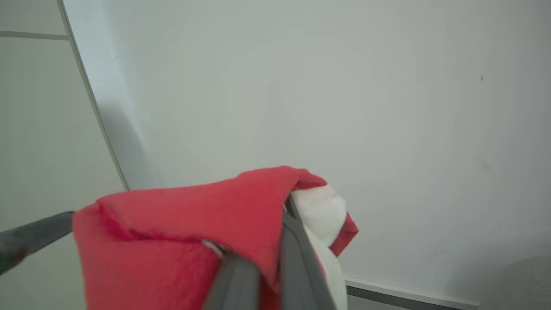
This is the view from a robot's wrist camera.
What's the distance to the spot at (468, 270) from the camera position? (in millimetres) Tell me briefly.
=> Roughly 466 mm from the viewpoint.
Who is nearer to the camera, the spot at (369, 245) or the spot at (506, 193)? Answer in a sentence.
=> That would be the spot at (506, 193).
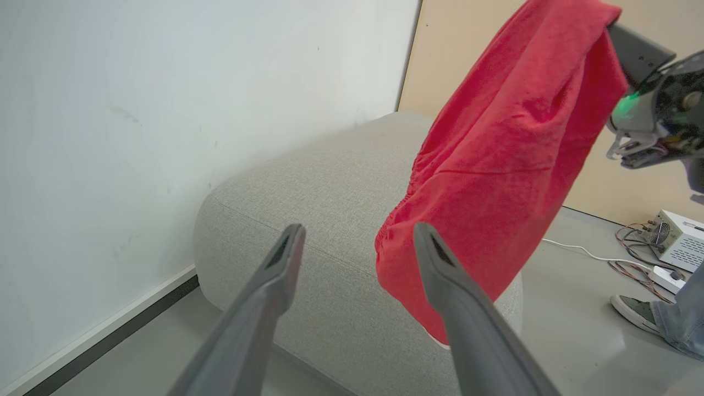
What's the distance to the spot at (338, 51) from the camera position? (in millimetres) Tell me briefly.
=> Roughly 909 mm from the viewpoint.
Who is nearer to the camera, the spot at (313, 127) or the spot at (359, 103)? Answer in a sentence.
=> That would be the spot at (313, 127).
